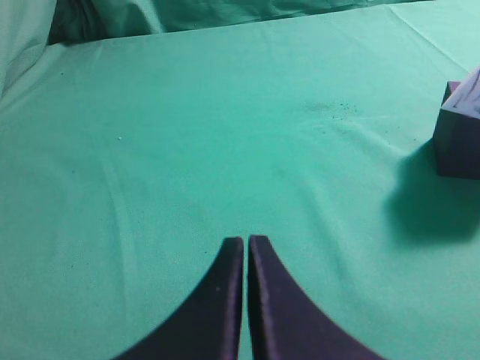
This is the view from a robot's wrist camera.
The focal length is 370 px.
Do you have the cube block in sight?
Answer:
Yep
